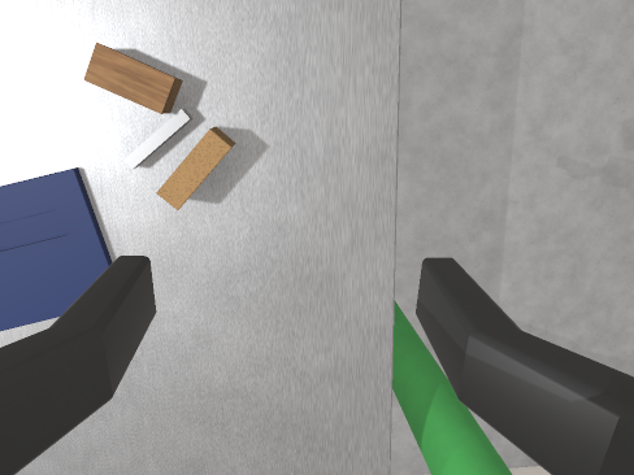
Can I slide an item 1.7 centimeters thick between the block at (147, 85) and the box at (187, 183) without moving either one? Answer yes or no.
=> Yes.
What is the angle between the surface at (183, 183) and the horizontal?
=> 0°.
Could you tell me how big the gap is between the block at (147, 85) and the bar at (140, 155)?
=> 0.5 centimeters.
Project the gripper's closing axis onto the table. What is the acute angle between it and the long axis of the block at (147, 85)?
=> 24°.
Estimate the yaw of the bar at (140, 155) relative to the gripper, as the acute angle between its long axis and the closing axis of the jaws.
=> 40°.
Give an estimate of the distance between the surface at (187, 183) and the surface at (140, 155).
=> 5.6 centimeters.
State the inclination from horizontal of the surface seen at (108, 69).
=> 0°.
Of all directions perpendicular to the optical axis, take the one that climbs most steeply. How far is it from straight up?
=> 71°.
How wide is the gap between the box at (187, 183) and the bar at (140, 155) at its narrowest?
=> 2.0 centimeters.
